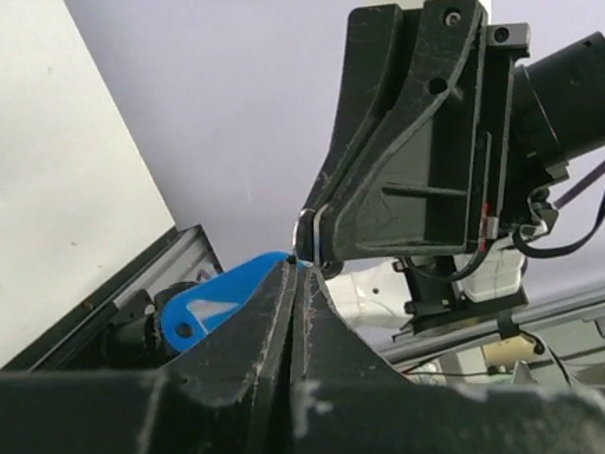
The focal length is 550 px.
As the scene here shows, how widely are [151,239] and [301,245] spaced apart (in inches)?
24.19

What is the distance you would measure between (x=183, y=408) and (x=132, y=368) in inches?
22.61

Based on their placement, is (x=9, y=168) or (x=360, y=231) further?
(x=9, y=168)

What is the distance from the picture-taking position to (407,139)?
18.8 cm

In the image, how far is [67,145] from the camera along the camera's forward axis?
2.099 feet

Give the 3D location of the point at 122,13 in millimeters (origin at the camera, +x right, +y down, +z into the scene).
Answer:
(-256, -305, 772)

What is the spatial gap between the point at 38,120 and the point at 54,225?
125mm

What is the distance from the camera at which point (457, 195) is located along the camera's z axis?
0.691 feet

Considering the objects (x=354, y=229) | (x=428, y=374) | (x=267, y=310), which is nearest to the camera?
(x=267, y=310)

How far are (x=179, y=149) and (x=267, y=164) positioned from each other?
0.14 metres

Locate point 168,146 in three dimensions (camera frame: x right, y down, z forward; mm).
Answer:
(-202, -122, 827)

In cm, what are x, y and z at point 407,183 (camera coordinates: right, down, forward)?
(3.9, -1.6, 20.2)

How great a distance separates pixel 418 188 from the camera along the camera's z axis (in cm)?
20.3

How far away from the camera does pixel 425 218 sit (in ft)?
0.71

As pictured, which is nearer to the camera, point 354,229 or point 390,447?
point 390,447

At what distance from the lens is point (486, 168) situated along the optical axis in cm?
21.7

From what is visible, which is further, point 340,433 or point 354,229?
point 354,229

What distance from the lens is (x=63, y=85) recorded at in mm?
671

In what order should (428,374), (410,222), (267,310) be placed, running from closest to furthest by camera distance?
(267,310) < (410,222) < (428,374)

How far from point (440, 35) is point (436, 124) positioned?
0.112ft

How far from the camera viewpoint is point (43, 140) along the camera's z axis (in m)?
0.61

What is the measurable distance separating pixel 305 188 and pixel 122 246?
0.900 feet

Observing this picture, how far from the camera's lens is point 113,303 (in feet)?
2.04
